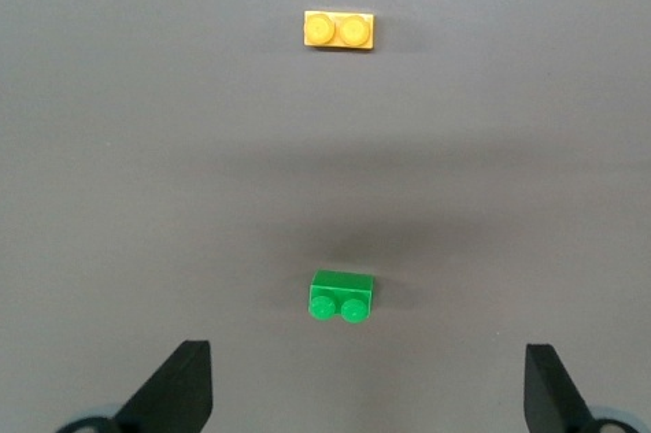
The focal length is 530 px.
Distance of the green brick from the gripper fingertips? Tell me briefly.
Estimated at 38.7 centimetres.

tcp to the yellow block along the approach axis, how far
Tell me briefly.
32.6 centimetres more.

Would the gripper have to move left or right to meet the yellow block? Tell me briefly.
The yellow block? left.

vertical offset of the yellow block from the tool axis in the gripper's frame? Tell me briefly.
Target offset 14.7 centimetres up.

